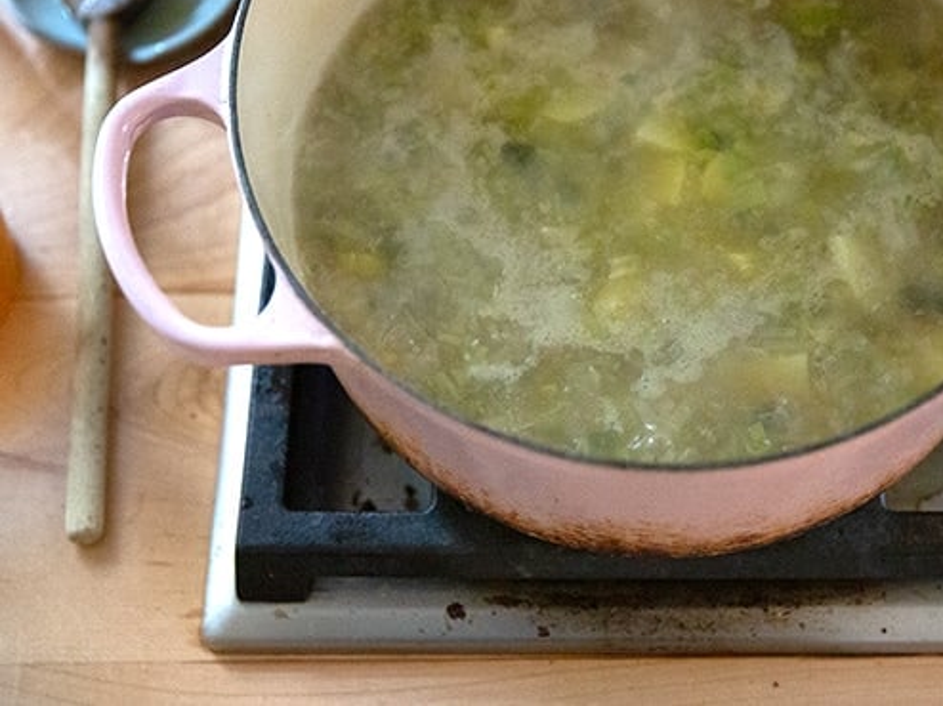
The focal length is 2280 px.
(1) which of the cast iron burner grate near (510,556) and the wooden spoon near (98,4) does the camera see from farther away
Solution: The wooden spoon.
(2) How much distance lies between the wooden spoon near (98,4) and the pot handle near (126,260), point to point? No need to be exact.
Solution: ~28 cm.
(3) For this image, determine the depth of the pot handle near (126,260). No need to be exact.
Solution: ~71 cm.
